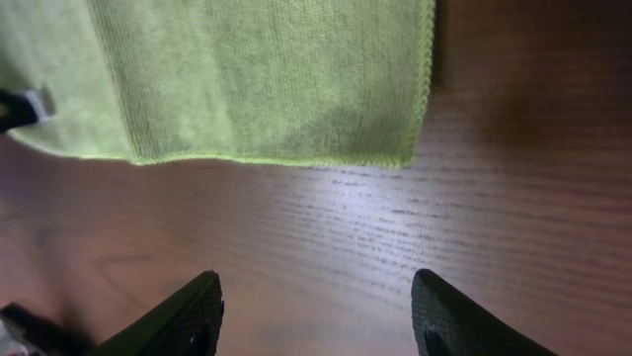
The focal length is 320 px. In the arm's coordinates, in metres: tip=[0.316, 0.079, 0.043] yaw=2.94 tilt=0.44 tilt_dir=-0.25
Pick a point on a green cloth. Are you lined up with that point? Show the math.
Green cloth: pixel (283, 82)
Going straight down, the gripper lands at: (370, 207)
Error right in the picture ≈ -0.040 m
Error up in the picture ≈ 0.053 m
Picture right, in the arm's axes = (cos(yaw), sin(yaw)) = (cos(2.94), sin(2.94)) = (-0.980, 0.200)
Picture up, in the arm's axes = (-sin(yaw), cos(yaw)) = (-0.200, -0.980)
Move = error right * picture right + error up * picture up = -0.040 * (-0.980, 0.200) + 0.053 * (-0.200, -0.980) = (0.029, -0.060) m
Goal = tip + move = (0.316, 0.079) + (0.029, -0.060) = (0.345, 0.019) m
Length of the move = sqrt(0.029^2 + (-0.060)^2) = 0.067 m
Lined up (within 0.02 m)? 0.067 >= 0.02, so no
